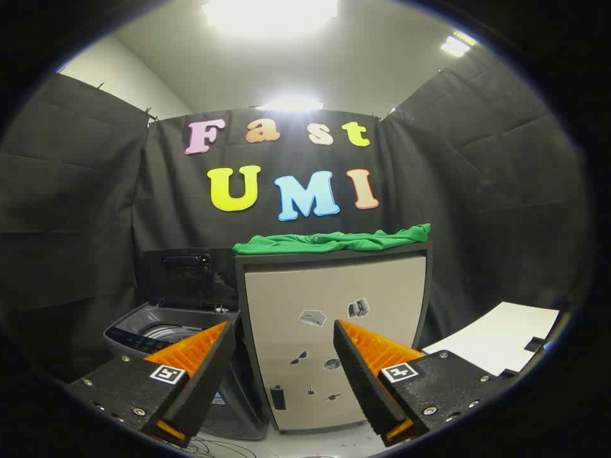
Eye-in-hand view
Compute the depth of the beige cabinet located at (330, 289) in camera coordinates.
~35.4 cm.

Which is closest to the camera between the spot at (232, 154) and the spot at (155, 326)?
The spot at (155, 326).

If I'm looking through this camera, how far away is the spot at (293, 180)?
~122.0 cm.

